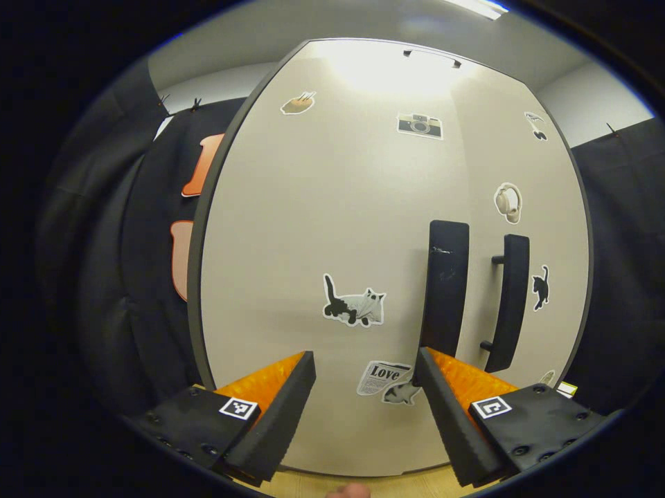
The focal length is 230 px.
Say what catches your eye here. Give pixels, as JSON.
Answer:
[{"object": "shoe cabinet", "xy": [339, 228]}]

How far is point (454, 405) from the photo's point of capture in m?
0.06

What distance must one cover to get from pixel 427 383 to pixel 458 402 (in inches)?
1.61

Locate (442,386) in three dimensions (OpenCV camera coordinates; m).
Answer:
(0.052, 0.080, 0.081)

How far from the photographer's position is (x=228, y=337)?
0.19 m

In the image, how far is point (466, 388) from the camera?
73 millimetres

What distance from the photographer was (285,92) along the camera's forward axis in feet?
0.72

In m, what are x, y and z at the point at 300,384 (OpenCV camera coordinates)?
(-0.023, 0.092, 0.109)

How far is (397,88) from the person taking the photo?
8.42 inches

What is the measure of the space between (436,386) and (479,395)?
0.03 m

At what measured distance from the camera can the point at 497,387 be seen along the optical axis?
0.07 meters

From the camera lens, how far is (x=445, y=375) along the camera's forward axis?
0.299 ft

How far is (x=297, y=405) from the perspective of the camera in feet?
0.31
